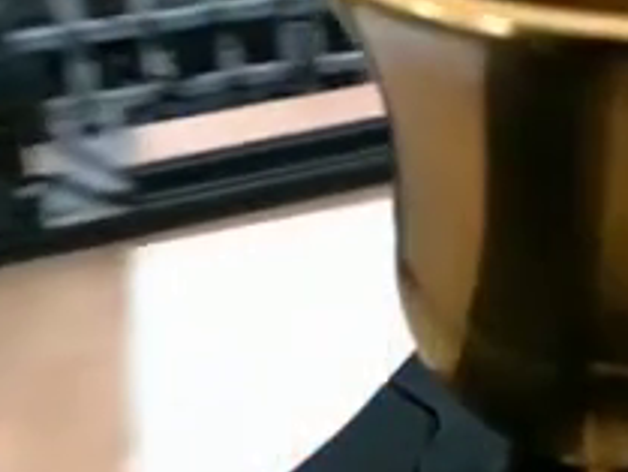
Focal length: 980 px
Input: I want to know how far point 347,178 is from the camera.
[a] 215 cm [b] 71 cm [c] 40 cm [d] 123 cm
Output: b
Input: How much extra distance from the camera does point 208,181 have compared with point 320,344?
[a] 15 cm [b] 9 cm
Output: a
Input: Point 109,202 or point 64,368, farther from camera?
[a] point 64,368 [b] point 109,202
Output: b
Input: Which lies at a shorter distance from the camera: point 356,368 or point 286,172?
[a] point 286,172 [b] point 356,368
Output: b
Input: distance from point 109,202 to point 64,368?
[a] 7 cm [b] 33 cm [c] 16 cm
Output: c
